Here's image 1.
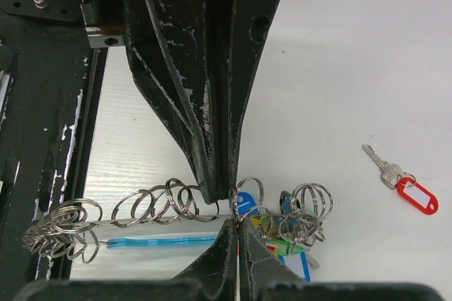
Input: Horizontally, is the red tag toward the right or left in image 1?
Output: right
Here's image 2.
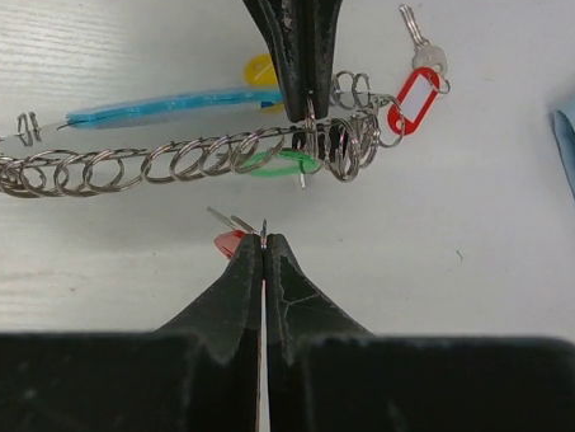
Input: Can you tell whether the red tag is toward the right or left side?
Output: right
